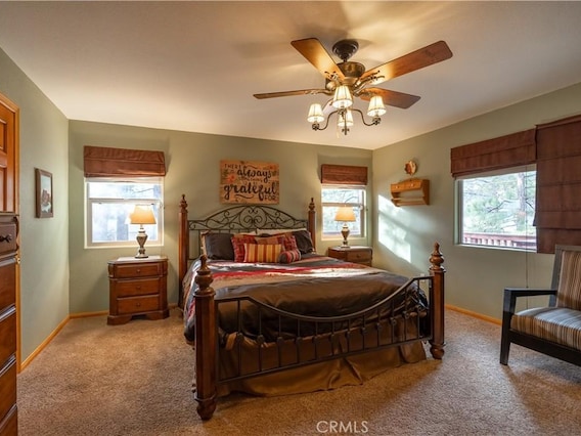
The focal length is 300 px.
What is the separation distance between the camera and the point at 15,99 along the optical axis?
2.27m

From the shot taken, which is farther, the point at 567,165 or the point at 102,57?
the point at 567,165

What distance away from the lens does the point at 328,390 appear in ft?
6.78

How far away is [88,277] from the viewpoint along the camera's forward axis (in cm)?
361

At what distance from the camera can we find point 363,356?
2.30 meters

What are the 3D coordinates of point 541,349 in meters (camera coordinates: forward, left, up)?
(2.25, -1.82, -0.96)

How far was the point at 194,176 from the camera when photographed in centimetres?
412

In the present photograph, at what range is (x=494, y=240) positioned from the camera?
3.64 metres

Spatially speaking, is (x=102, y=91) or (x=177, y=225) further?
(x=177, y=225)

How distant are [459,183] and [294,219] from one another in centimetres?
230

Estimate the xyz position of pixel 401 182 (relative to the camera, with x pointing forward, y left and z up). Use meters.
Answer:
(4.64, -1.68, 0.54)

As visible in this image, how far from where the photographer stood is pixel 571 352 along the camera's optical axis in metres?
2.09

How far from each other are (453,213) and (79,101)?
4.54 meters

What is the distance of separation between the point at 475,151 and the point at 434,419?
9.90ft

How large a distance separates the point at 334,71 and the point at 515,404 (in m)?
2.42

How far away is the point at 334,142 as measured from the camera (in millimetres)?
4860

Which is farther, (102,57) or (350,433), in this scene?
(102,57)

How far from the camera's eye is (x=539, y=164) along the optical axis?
3.10 m

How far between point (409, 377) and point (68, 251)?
152 inches

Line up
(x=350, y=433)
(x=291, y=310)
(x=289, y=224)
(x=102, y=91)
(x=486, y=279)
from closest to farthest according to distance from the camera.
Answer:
(x=350, y=433) < (x=291, y=310) < (x=102, y=91) < (x=486, y=279) < (x=289, y=224)

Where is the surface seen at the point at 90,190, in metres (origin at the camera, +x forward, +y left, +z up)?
(3.69, 2.53, 0.34)

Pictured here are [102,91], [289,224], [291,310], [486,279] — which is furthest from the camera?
[289,224]

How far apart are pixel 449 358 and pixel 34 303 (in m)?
3.60
